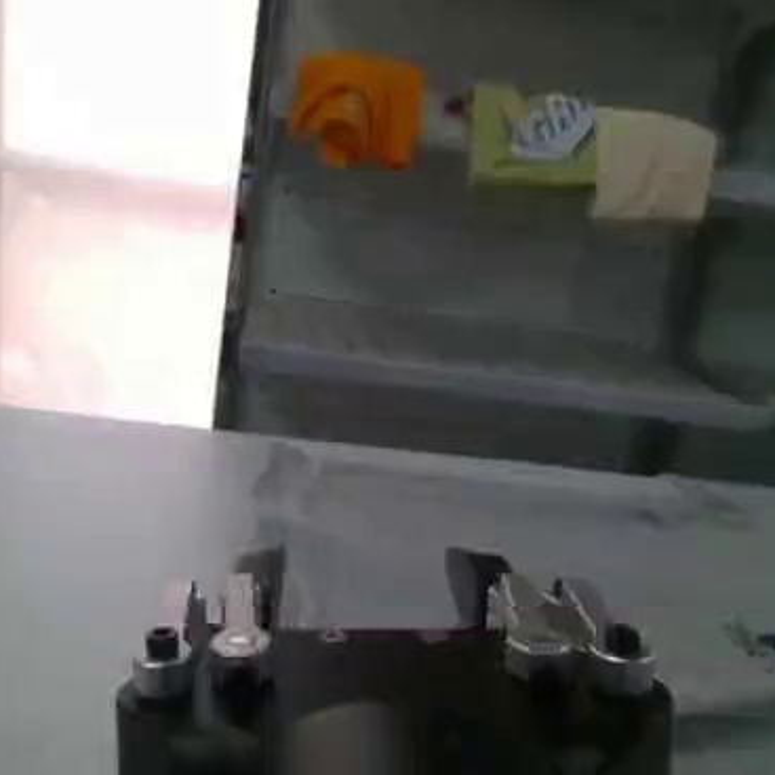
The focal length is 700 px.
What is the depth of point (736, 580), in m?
0.427
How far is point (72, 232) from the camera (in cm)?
155.5
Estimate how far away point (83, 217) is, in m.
1.545
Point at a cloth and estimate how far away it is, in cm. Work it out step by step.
Location: (356, 93)
Endpoints: (294, 104), (420, 117)
Span in pixels = √((420 - 294)² + (117 - 104)²) = 127 px
Real span ≈ 17.7 cm
Distance = focal length · real span / span in pixels = 700 · 17.7 / 127 = 97.6 cm
